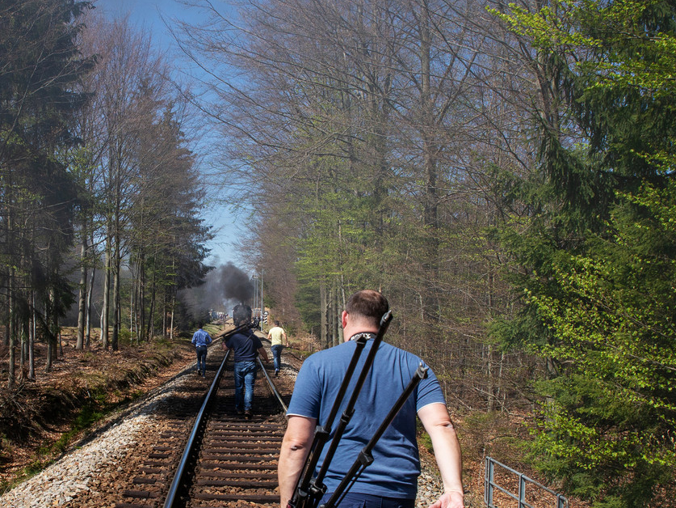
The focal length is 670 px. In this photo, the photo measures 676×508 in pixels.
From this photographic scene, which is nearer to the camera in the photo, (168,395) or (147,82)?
(168,395)

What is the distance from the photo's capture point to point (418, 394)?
10.3ft

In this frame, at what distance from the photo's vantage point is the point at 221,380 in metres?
19.9

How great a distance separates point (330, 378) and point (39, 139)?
21.8 meters

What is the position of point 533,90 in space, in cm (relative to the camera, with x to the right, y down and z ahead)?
(378, -317, 1425)

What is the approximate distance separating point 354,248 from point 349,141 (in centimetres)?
458

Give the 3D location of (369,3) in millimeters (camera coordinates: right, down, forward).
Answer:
(715, -6491, 18562)

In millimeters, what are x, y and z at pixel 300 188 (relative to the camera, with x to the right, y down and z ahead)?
(-1435, -2251, 24057)

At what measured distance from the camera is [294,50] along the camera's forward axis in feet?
60.3

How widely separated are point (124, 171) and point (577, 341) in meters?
21.2

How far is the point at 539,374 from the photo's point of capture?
1571 centimetres

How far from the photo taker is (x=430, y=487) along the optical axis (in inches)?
337

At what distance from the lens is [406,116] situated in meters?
17.1

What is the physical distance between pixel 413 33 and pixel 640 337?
1085 centimetres

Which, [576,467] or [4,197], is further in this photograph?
[4,197]

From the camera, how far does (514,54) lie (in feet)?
45.9

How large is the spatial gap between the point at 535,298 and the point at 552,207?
344 cm

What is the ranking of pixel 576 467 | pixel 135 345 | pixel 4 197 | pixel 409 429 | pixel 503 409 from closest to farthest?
pixel 409 429 → pixel 576 467 → pixel 503 409 → pixel 4 197 → pixel 135 345

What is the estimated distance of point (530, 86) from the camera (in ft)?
47.2

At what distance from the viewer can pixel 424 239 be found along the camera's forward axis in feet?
54.9

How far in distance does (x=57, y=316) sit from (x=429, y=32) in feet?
45.4

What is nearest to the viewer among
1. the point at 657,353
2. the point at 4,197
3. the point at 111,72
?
the point at 657,353

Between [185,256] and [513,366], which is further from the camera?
[185,256]
